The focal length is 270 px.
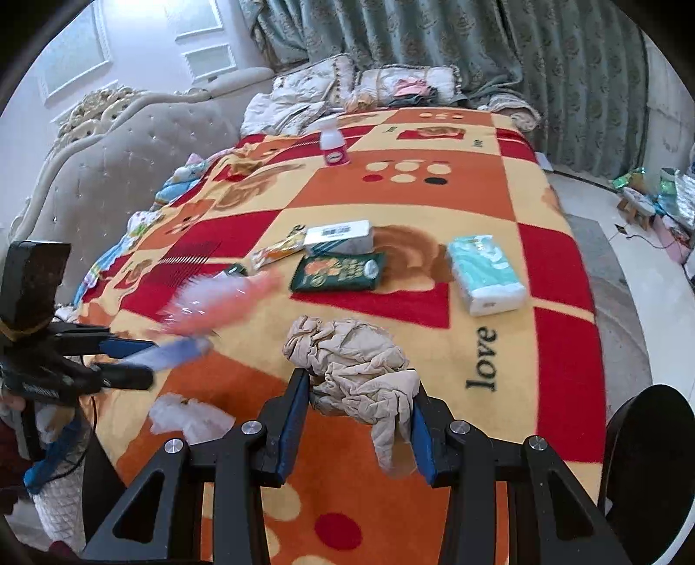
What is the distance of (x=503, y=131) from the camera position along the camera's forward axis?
51.6 cm

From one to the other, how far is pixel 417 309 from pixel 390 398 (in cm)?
14.8

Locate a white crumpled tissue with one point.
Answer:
(187, 417)

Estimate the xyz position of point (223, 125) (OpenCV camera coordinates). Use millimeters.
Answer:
(-764, -1113, 1214)

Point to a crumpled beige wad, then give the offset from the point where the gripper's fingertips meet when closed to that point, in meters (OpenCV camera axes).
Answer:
(348,348), offset (-0.002, -0.020, -0.016)

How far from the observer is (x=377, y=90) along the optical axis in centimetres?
118.7

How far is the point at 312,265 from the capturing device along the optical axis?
28.1cm

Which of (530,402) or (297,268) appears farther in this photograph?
(297,268)

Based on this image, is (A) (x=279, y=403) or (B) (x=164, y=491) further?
(A) (x=279, y=403)

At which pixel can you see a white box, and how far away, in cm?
[339, 237], 27.3 cm

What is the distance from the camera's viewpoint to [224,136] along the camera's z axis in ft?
4.056

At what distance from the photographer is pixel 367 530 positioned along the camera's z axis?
129 millimetres

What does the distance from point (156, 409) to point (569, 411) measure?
340mm

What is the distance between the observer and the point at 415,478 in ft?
0.480

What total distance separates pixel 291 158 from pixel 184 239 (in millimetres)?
329

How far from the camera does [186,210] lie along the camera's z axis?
76.8cm

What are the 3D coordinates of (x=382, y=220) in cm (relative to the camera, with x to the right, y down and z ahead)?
(4.1, -11.1, 32.3)

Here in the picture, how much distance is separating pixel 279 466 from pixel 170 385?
24.3cm

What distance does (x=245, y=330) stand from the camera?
258 mm

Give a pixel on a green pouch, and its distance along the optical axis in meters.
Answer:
(339,272), 0.266 meters

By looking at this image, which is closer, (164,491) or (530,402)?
(164,491)

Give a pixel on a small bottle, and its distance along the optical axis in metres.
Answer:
(332, 144), 0.447 metres

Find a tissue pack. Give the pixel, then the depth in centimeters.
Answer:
(484, 274), 20.3 centimeters
